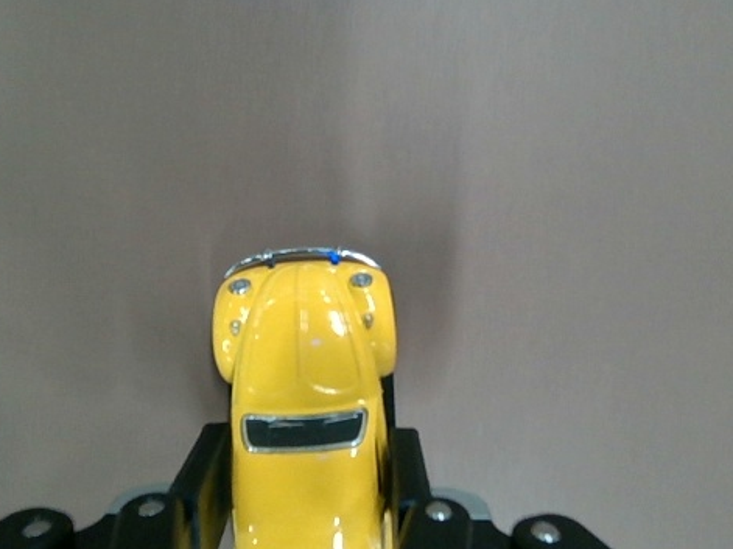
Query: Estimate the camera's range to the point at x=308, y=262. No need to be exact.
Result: Roughly 15 centimeters.
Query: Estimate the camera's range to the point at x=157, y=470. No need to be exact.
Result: Roughly 17 centimeters.
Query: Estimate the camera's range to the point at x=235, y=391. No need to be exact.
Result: Roughly 14 centimeters.
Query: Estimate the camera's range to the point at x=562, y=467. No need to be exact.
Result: Roughly 18 centimeters.
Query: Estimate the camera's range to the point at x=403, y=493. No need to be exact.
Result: Roughly 13 centimeters.
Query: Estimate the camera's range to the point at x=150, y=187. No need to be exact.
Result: Roughly 16 centimeters.
